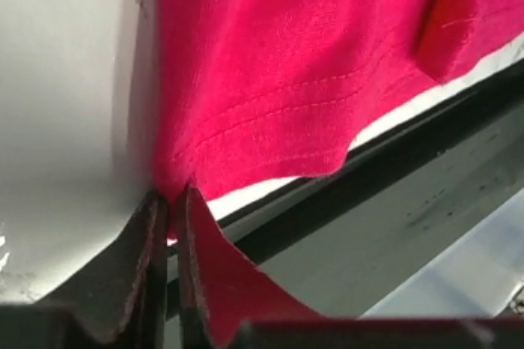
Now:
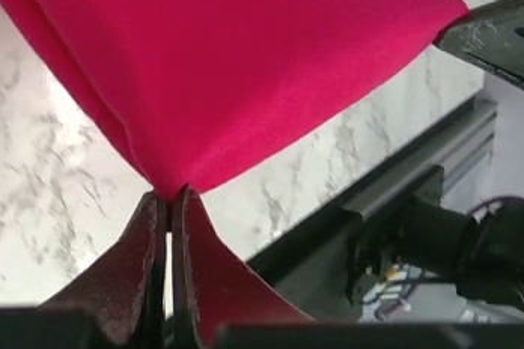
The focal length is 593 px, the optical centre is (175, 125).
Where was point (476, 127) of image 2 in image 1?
out of view
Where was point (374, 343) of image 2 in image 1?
on the gripper
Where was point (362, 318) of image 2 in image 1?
on the gripper
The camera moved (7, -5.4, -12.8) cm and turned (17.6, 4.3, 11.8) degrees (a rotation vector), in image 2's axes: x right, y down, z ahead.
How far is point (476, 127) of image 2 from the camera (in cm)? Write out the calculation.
In image 1: out of view, so can't triangulate
Depth ≈ 72.3 cm
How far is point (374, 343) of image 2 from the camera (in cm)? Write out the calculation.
In image 1: it moves with the camera, so can't triangulate
Depth ≈ 3.2 cm
